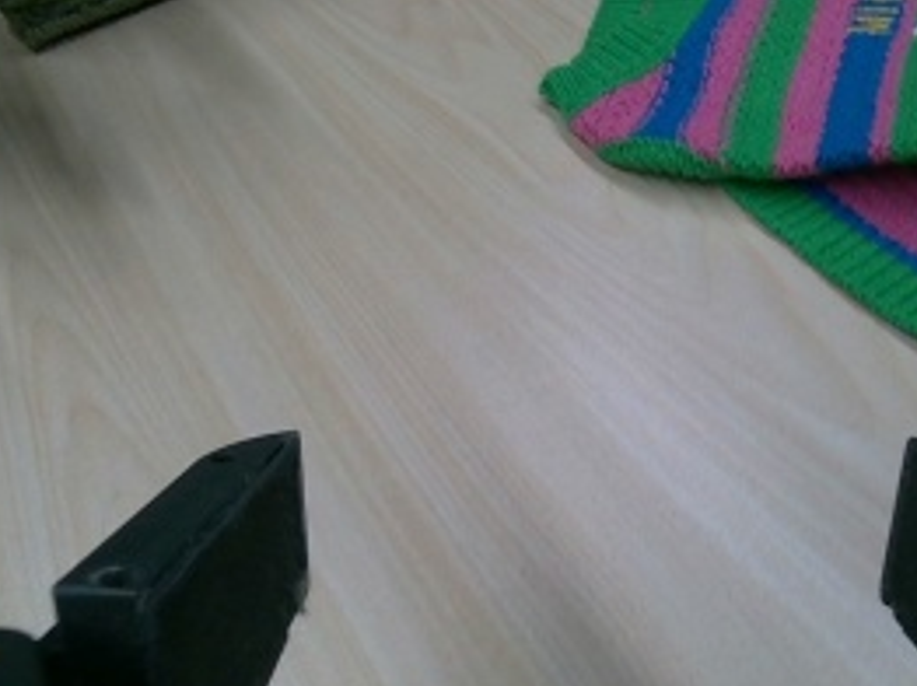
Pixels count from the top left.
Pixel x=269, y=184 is 0.0 inches above the work surface.
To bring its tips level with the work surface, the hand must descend 2.8 inches.
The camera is 6.7 inches above the work surface.
